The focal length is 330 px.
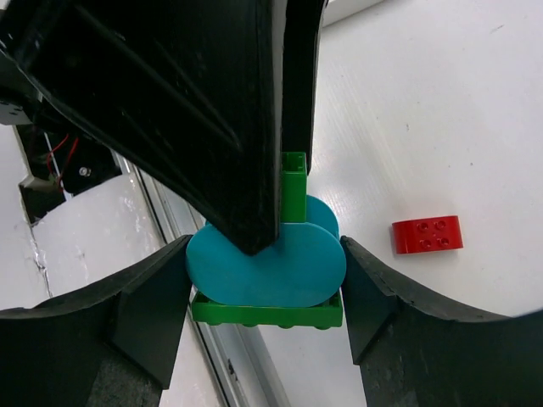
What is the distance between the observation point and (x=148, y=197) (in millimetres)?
394

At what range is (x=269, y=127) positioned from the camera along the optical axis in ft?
0.290

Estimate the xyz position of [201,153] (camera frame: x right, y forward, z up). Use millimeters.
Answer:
(-22, 94, 13)

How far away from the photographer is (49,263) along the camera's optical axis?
0.393 m

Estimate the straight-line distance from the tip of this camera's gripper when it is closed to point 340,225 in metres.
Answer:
0.223

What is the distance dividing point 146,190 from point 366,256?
1.130 feet

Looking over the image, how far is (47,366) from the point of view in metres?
0.057

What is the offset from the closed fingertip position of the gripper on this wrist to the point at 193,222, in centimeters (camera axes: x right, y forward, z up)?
(-9.2, 23.5, -0.6)

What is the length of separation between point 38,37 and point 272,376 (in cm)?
35.4

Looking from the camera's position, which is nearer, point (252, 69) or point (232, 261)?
point (252, 69)

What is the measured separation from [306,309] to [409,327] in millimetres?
71

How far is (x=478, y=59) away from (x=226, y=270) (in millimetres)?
388

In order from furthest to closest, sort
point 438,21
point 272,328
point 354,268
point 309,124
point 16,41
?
point 438,21, point 272,328, point 309,124, point 354,268, point 16,41

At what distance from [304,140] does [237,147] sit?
0.071 meters

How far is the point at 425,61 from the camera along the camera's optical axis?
0.375 meters

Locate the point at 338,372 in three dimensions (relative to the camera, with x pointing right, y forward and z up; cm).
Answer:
(6.1, 33.8, -17.6)

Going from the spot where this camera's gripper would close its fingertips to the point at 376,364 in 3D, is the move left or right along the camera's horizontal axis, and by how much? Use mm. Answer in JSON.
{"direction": "right", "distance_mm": 32}

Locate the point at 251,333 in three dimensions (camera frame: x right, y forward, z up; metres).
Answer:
(-0.029, 0.356, -0.142)

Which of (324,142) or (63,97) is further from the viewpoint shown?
(324,142)

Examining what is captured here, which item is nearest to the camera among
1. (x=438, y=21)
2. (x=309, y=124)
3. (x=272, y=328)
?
(x=309, y=124)

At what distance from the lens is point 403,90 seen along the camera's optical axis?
373 millimetres

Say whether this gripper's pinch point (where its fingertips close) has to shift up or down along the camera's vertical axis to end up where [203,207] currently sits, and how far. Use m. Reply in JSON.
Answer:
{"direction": "up", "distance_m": 0.017}

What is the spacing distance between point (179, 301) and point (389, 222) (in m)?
0.278

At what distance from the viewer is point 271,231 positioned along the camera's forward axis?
105 millimetres

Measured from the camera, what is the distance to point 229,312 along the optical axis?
0.137 meters

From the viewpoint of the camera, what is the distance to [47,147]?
41.1 cm

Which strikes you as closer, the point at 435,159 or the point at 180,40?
the point at 180,40
